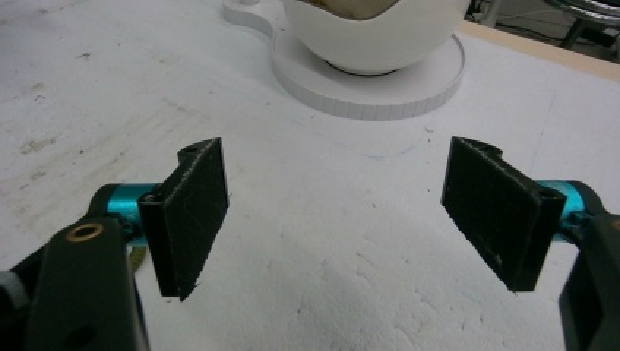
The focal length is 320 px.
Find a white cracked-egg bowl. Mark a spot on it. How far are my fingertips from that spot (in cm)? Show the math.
Where the fingertips would meet: at (334, 193), depth ≈ 11.2 cm
White cracked-egg bowl: at (370, 35), depth ≈ 20.0 cm
Ahead = object depth − fingertip depth = 20.0 − 11.2 = 8.8 cm
Right of the fingertips ≈ 3.0 cm
Down from the fingertips ≈ -9.4 cm
Total distance = √(ahead² + right² + down²) = √(8.8² + 3.0² + (-9.4)²) = 13.2 cm
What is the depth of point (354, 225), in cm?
18.2
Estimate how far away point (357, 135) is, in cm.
22.8
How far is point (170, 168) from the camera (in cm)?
20.7
